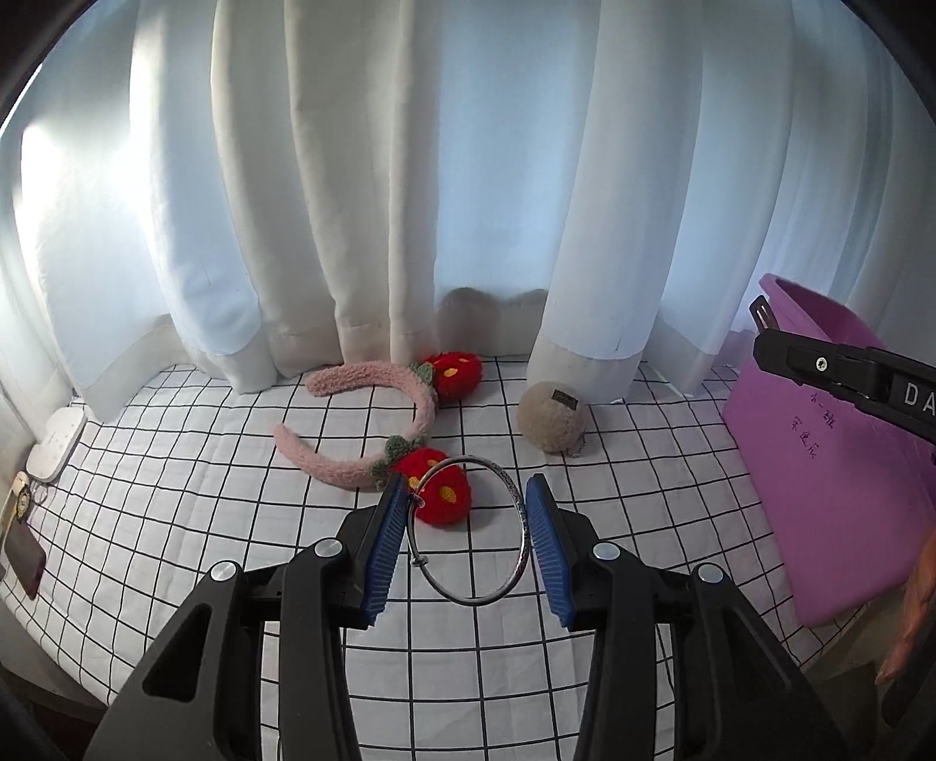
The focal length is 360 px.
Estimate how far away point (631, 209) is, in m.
0.23
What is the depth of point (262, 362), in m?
0.37
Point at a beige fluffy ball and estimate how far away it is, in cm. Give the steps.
Position in the image: (553, 416)
Endpoints: (521, 398), (581, 440)
Size in the image = sqrt((581 - 521)^2 + (440 - 398)^2) = 73 px
Actual size: about 6.9 cm
Depth = focal length * actual size / size in the image = 360 * 6.9 / 73 = 34.0 cm
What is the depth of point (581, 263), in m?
0.28
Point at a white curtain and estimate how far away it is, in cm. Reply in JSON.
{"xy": [410, 176], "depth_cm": 24.0}
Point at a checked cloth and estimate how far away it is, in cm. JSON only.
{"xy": [468, 674], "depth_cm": 19.1}
